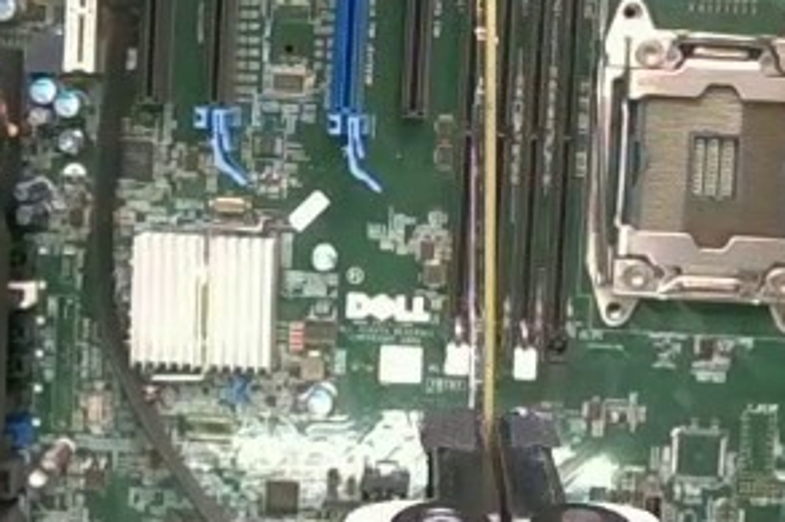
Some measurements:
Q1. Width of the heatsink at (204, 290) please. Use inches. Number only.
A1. 1.8

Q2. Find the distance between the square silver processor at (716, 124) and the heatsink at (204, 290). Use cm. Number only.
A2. 16.9

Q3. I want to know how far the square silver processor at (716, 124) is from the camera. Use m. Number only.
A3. 0.331

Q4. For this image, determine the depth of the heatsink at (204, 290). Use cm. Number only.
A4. 33.1

